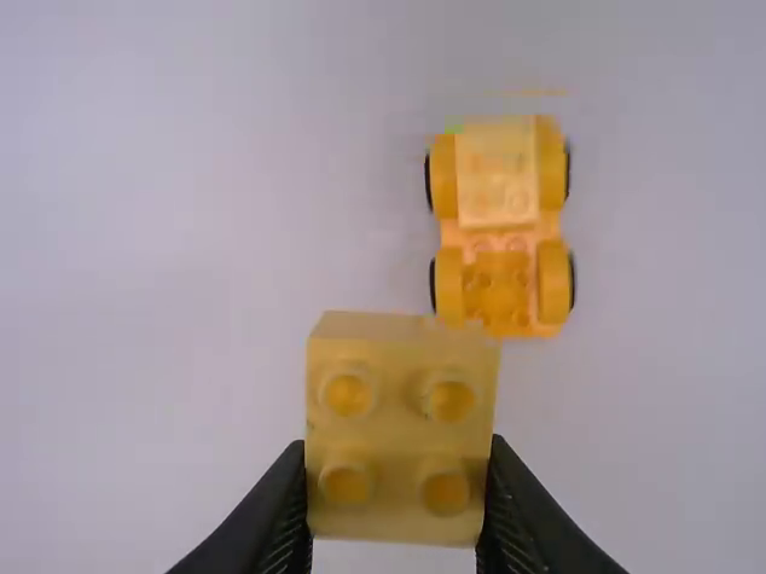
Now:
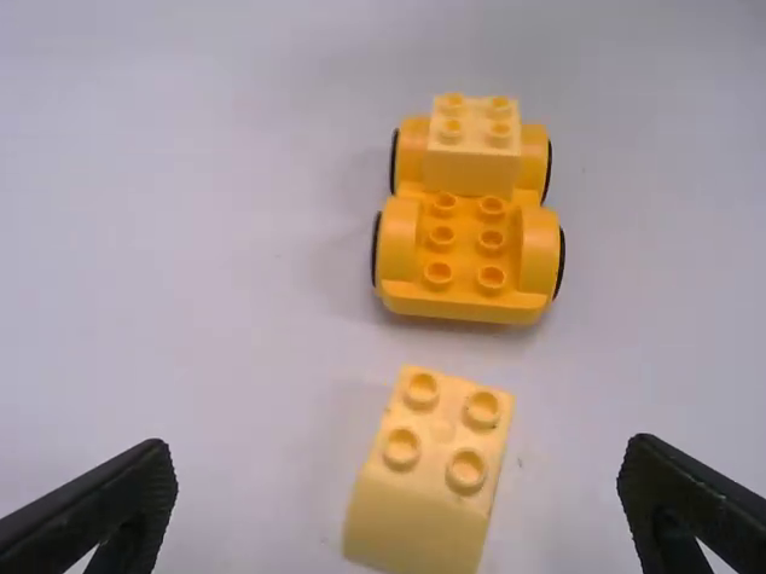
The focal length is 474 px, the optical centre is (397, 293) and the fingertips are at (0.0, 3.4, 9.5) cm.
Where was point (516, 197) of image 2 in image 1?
[538, 221]
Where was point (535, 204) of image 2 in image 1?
[554, 224]
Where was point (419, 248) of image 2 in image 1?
[467, 291]
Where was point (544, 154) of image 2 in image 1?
[562, 170]
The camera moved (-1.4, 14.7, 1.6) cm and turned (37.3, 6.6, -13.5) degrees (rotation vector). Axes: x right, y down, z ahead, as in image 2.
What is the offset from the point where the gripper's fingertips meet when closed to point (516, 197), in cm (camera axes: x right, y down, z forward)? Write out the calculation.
In image 1: (538, 221)
Lens distortion: small
Without the rotation = (538, 221) rotated by (-37.3, -6.6, 13.5) degrees = (469, 582)
Parallax in y = 582 - 197 = 385 px
Pixels from centre = 582 - 293 = 289 px
Depth = (focal length * move down - pixels from centre * move ahead) / parallax = (474 * 14.7 - 289 * 1.6) / 385 = (6967.8 - 462.4) / 385 = 6505.4 / 385 = 16.9 cm
Right of the camera = (x - centre x) * depth / focal length = (516 - 397) * 16.9 / 474 = 4.2 cm
Down from the camera = (y - centre y) * depth / focal length = (197 - 293) * 16.9 / 474 = -3.4 cm
From the fingertips = (right, down, depth) - fingertips = (4.2, -3.4, 16.9) - (0.0, 3.4, 9.5) = (4.2, -6.8, 7.4) cm
If I closed now, would that point be between the fingertips? no
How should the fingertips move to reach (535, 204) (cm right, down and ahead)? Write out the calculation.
In image 1: (554, 224)
Lens distortion: small
Without the rotation = (554, 224) rotated by (-37.3, -6.6, 13.5) degrees = (486, 590)
Parallax in y = 590 - 204 = 386 px
Pixels from centre = 590 - 293 = 297 px
Depth = (focal length * move down - pixels from centre * move ahead) / parallax = (474 * 14.7 - 297 * 1.6) / 386 = (6967.8 - 475.2) / 386 = 6492.6 / 386 = 16.8 cm
Right of the camera = (x - centre x) * depth / focal length = (535 - 397) * 16.8 / 474 = 4.9 cm
Down from the camera = (y - centre y) * depth / focal length = (204 - 293) * 16.8 / 474 = -3.2 cm
From the fingertips = (right, down, depth) - fingertips = (4.9, -3.2, 16.8) - (0.0, 3.4, 9.5) = (4.9, -6.6, 7.3) cm
If I closed now, would that point be between the fingertips? no
